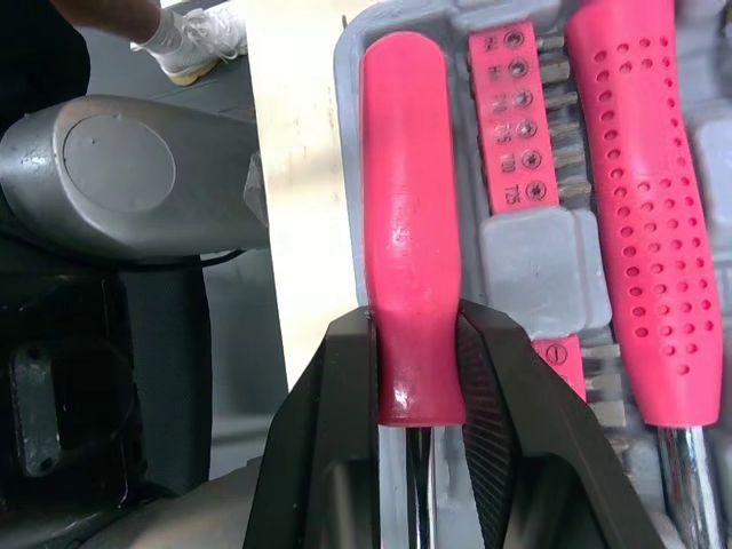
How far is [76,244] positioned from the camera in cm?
23.2

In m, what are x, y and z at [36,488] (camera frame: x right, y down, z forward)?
(-0.142, 0.092, 0.191)

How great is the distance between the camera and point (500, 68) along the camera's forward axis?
11.4 cm

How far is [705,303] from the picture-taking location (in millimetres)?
104

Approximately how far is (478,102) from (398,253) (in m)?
0.05

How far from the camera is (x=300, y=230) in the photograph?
145mm

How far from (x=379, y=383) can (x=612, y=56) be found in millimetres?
95

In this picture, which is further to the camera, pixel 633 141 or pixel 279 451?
pixel 633 141

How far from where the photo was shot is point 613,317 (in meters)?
0.11

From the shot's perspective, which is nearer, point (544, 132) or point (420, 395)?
point (420, 395)

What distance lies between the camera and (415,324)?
88 millimetres

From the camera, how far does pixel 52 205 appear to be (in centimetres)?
22.0

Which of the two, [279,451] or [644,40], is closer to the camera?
[279,451]

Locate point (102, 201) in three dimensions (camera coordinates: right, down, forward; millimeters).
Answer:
(-134, -37, 225)

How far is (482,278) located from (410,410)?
44mm

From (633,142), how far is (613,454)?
0.08m

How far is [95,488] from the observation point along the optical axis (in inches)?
8.41
